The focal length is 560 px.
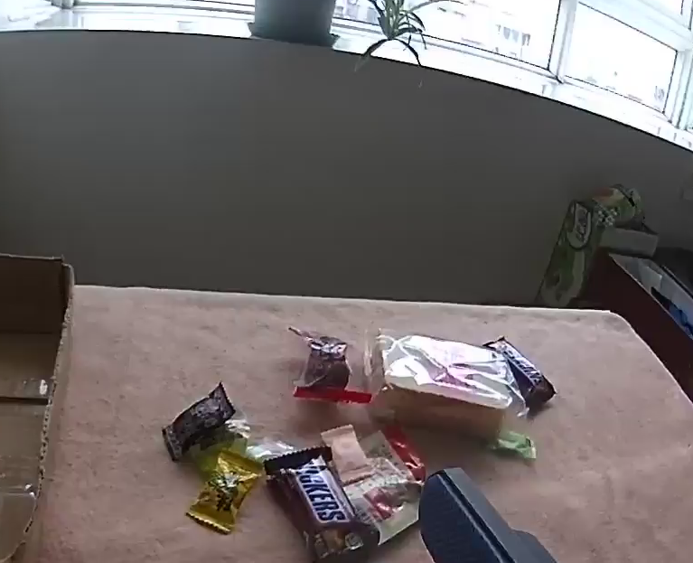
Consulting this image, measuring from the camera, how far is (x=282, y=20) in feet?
2.56

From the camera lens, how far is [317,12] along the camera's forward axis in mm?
784

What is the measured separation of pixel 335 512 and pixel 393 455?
3.17 inches

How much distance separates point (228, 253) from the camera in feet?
3.03

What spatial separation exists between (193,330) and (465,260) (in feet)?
2.44

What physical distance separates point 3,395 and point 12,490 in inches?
3.25

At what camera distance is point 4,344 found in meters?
0.35

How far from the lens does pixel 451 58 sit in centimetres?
134.8

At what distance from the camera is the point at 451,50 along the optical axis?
1.58 m

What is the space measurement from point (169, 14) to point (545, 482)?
136.2 cm

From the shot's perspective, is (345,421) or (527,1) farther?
(527,1)

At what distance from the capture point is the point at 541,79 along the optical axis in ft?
5.28

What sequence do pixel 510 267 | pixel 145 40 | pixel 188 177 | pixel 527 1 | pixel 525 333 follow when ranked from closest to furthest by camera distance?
pixel 525 333 < pixel 145 40 < pixel 188 177 < pixel 510 267 < pixel 527 1

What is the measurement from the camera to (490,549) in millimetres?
85

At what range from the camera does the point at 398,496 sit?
31.1cm

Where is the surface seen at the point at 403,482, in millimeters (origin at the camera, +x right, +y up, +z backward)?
(39, -117, -319)

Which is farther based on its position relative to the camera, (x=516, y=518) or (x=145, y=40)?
(x=145, y=40)

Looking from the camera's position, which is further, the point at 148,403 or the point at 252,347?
the point at 252,347

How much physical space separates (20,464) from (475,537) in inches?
10.81

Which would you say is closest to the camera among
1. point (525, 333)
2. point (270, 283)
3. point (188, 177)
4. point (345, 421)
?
point (345, 421)

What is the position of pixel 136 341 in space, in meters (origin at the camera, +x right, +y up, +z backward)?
(-0.156, -0.045, -0.393)

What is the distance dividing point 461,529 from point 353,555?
198 millimetres

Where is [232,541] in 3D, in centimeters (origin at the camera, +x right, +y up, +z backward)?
(-5.4, -13.8, -26.8)
